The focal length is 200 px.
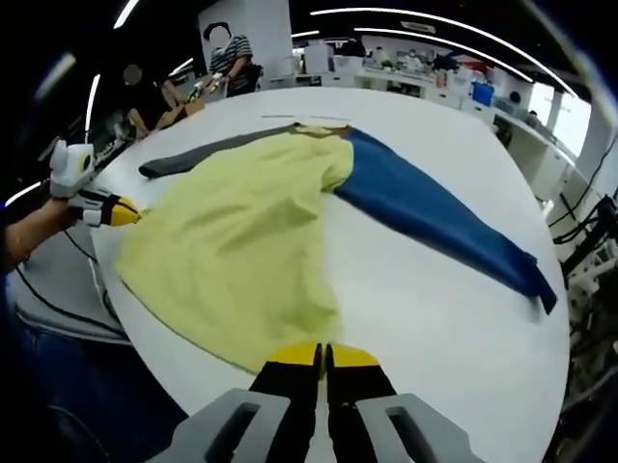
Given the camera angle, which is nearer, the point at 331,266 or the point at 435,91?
the point at 331,266

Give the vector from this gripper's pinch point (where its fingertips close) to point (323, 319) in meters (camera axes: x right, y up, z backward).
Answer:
(-0.008, 0.006, -0.006)

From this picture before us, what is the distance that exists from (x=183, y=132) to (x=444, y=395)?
99.8cm

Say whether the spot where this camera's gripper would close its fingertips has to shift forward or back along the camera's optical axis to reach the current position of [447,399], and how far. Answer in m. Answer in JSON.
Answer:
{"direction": "back", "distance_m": 0.032}

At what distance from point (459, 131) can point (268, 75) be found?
2594 mm

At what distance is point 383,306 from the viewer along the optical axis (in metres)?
0.151

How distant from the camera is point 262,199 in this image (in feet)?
0.759

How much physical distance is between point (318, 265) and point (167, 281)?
0.160 m

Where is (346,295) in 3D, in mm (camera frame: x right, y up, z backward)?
(22, -38, -159)

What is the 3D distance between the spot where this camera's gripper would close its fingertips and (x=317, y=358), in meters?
0.040

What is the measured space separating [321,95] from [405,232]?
785 millimetres

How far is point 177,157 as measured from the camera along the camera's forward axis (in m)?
0.394

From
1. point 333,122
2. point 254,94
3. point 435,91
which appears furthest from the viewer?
point 435,91

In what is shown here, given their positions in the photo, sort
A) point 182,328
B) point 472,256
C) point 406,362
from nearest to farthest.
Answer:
point 406,362
point 182,328
point 472,256

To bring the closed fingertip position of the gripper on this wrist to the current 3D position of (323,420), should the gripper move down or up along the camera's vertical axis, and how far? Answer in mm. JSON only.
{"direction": "down", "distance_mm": 59}

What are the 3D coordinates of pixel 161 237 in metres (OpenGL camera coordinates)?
(-0.205, 0.013, -0.210)

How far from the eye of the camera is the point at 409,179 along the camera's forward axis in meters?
0.248

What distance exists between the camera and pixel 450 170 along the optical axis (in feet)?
0.887

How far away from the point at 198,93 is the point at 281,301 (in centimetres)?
184.3

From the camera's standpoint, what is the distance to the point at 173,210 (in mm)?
239

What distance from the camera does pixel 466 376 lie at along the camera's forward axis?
0.338 feet

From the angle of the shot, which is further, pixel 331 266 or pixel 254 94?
pixel 254 94

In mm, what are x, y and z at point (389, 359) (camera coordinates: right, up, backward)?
(51, -80, -124)

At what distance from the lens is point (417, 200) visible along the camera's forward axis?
22.0cm

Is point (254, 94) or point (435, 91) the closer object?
point (254, 94)

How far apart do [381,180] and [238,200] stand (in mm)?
183

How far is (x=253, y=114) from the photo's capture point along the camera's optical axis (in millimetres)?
553
